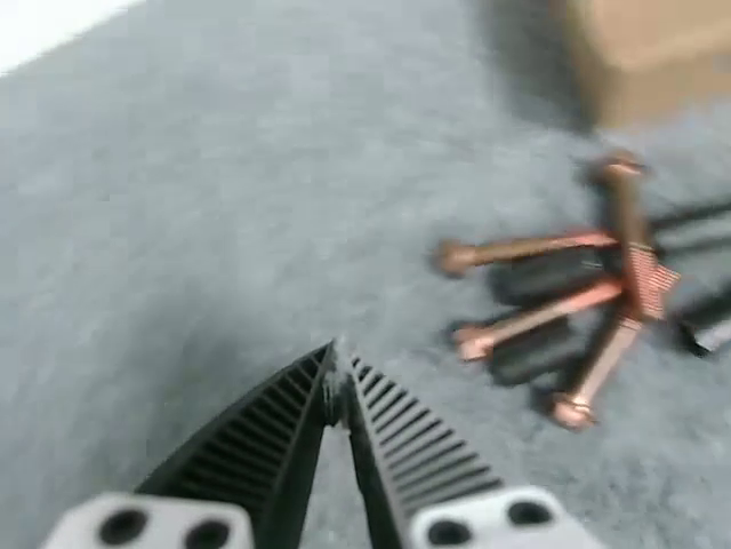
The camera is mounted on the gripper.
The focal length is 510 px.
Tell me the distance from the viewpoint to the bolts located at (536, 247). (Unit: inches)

8.7 in

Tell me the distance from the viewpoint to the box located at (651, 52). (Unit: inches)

7.6 in

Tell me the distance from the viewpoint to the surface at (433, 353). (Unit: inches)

9.2 in

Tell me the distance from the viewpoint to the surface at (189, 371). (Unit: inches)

10.8 in

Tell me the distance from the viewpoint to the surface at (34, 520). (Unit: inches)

11.2 in

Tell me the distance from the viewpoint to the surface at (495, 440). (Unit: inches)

8.4 in

